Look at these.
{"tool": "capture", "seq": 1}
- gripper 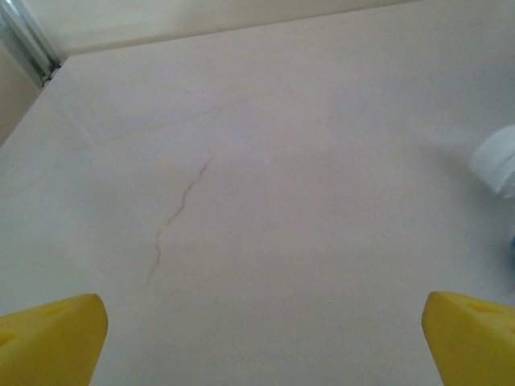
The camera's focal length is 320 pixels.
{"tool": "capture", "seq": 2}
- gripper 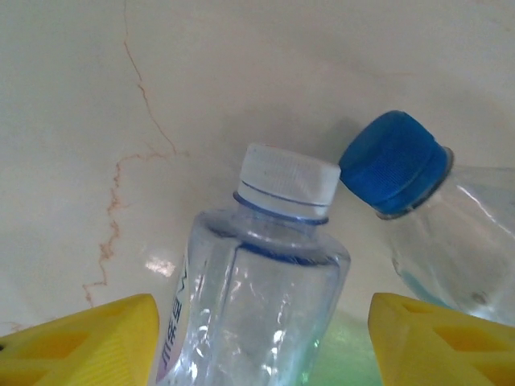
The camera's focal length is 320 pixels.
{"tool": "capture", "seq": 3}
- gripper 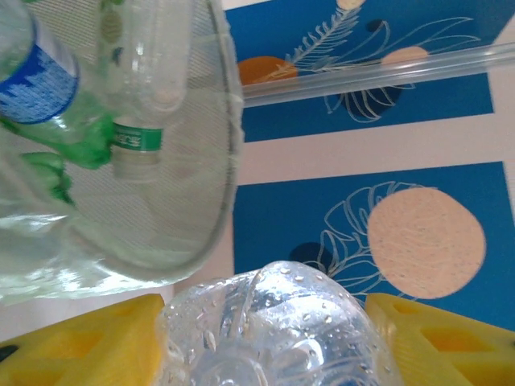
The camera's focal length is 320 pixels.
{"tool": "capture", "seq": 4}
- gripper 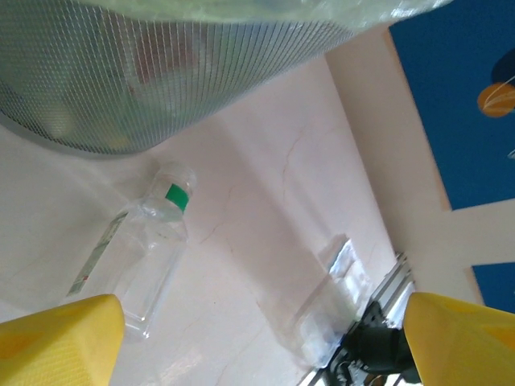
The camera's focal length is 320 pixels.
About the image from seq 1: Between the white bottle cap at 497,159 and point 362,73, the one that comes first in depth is the white bottle cap at 497,159.
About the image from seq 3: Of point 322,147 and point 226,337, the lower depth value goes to point 226,337.
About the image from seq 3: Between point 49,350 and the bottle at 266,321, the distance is 4.9 centimeters.
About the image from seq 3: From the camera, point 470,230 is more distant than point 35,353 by 60.6 centimeters.
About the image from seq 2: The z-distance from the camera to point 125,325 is 7.4 centimeters.
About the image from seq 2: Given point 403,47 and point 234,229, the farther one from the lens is point 403,47.
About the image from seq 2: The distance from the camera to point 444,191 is 9.4 centimeters.
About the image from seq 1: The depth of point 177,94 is 30.5 centimeters.
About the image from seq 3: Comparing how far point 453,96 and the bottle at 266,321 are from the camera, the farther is point 453,96.
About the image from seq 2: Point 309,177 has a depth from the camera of 9.2 centimeters.
